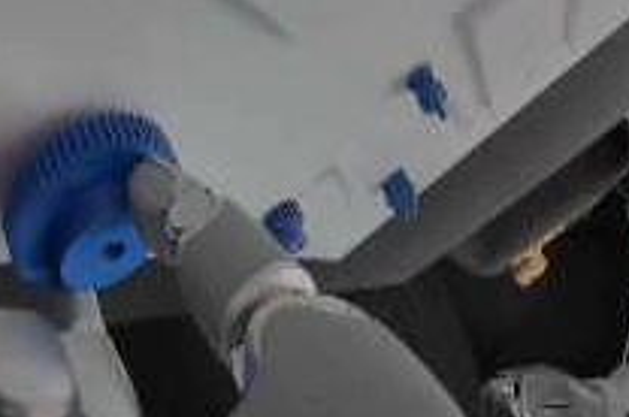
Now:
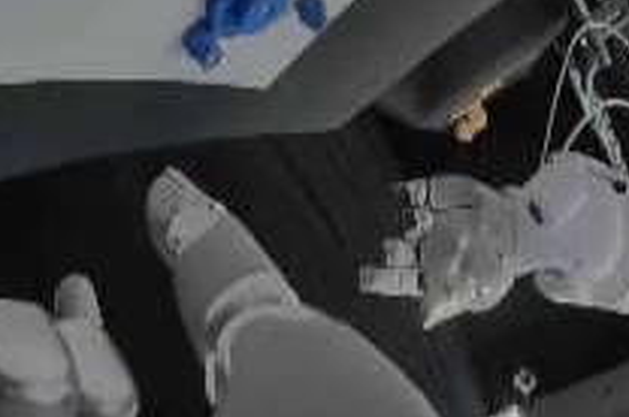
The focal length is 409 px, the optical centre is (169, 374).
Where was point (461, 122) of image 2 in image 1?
[520, 267]
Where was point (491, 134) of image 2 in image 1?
[550, 277]
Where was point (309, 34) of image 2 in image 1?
[392, 211]
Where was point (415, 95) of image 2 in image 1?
[481, 246]
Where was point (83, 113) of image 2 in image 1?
[149, 285]
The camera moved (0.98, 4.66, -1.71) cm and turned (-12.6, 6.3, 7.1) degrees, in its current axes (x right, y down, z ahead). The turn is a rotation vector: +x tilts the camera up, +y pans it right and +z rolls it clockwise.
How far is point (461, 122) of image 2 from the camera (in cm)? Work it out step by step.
Same point in image 1: (520, 267)
Lens distortion: too large to triangulate
Estimated depth ≈ 151.9 cm
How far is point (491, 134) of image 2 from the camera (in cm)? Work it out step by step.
Same point in image 1: (550, 277)
Lens distortion: too large to triangulate
Estimated depth ≈ 194.1 cm
